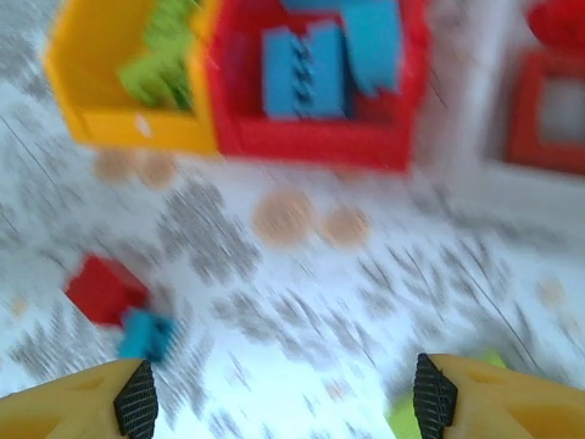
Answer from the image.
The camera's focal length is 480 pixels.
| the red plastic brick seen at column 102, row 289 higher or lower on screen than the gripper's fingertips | higher |
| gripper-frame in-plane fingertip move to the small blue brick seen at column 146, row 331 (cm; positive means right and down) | [-8.0, 12.3] |
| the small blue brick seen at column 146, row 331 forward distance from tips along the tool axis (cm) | 15.7 |
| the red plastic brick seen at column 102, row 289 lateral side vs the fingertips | left |
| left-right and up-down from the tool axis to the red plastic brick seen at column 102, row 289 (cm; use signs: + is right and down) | [-11.2, 11.0] |
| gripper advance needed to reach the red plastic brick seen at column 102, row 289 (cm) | 18.1 |
